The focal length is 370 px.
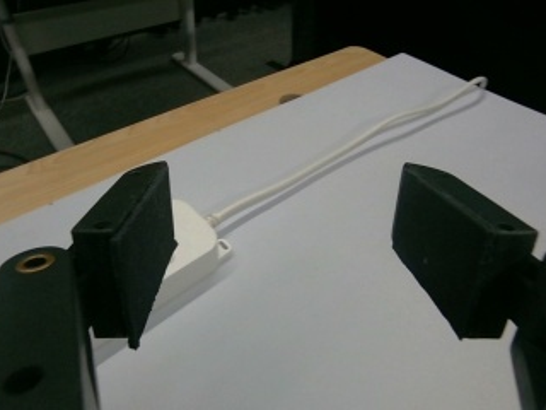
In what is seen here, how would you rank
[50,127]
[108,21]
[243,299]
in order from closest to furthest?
[243,299]
[50,127]
[108,21]

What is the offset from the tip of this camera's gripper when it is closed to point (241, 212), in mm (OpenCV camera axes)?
(-36, 5, 249)

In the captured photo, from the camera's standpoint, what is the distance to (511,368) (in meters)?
0.276

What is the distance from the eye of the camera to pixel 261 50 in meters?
2.132

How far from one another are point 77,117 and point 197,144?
141.4cm

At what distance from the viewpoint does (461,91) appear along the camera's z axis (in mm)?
543

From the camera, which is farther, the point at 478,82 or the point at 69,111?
the point at 69,111

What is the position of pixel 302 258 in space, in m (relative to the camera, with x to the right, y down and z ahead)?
(0.026, 0.048, 0.329)

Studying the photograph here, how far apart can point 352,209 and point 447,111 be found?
0.855ft

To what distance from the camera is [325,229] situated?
356 mm

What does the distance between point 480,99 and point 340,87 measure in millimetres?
207

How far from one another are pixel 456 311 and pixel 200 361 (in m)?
0.216

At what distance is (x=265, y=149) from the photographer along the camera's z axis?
43.2 centimetres

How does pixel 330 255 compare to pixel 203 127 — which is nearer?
pixel 330 255

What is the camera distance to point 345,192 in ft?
1.296

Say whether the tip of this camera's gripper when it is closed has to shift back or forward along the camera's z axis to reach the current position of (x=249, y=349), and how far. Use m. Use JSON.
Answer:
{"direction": "forward", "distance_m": 0.156}

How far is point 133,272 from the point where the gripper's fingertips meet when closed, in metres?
0.050

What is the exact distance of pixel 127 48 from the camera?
6.849ft

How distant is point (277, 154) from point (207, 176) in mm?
87

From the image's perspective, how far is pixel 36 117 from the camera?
4.973 feet

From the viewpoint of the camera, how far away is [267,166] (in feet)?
1.348

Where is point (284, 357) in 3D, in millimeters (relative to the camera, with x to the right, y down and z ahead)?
(8, 110, 267)

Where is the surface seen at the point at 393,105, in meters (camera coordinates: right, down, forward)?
(0.168, -0.140, 0.526)

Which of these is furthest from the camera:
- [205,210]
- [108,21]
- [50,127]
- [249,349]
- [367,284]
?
[108,21]

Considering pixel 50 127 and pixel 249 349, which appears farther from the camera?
pixel 50 127

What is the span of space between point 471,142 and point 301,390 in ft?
1.259

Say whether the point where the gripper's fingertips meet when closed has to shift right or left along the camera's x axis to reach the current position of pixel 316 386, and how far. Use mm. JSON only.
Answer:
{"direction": "right", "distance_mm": 24}
